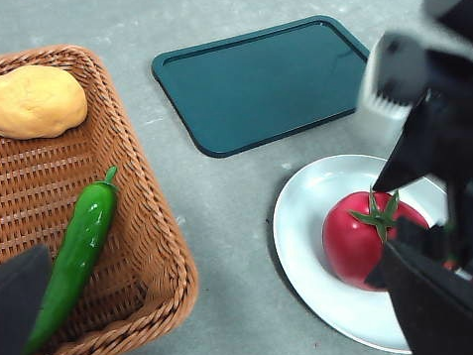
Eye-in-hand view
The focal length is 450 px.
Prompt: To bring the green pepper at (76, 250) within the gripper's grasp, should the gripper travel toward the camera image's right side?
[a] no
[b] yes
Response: a

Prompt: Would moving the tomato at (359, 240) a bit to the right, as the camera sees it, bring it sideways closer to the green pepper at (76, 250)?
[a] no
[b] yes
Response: a

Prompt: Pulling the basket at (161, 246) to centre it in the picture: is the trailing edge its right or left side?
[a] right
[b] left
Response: b

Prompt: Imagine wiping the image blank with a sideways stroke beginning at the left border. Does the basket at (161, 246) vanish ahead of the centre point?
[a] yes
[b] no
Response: a

